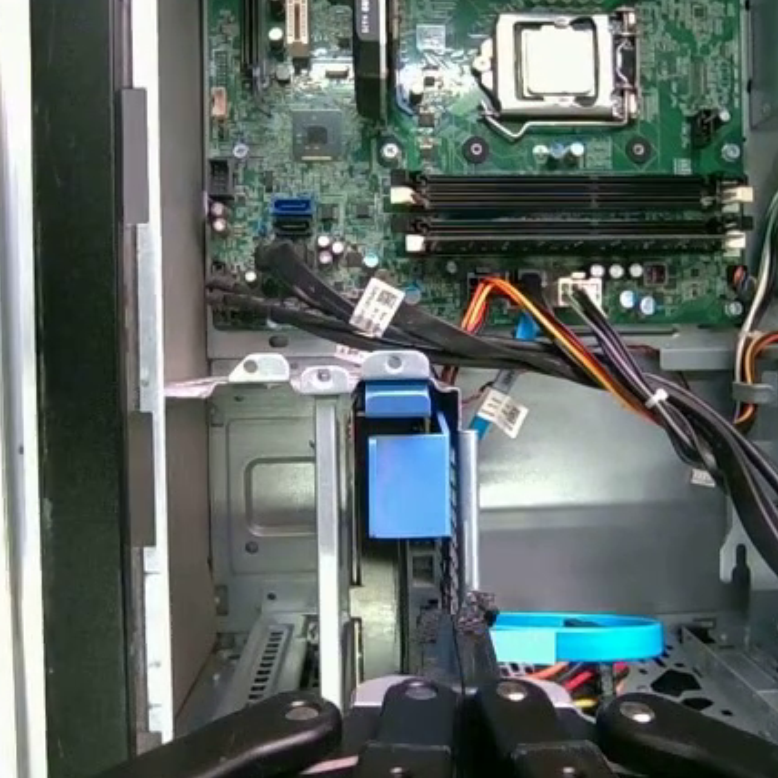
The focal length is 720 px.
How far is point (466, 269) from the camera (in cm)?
32.2
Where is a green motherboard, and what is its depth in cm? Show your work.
Position in the image: (382, 151)
Edges: (211, 120), (740, 120)
Span in pixels = 740 - 211 = 529 px
Physical span ≈ 24.2 cm
Distance from the camera = focal length * physical span / span in pixels = 720 * 24.2 / 529 = 32.9 cm
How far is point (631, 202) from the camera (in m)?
0.323
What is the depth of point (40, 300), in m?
0.163
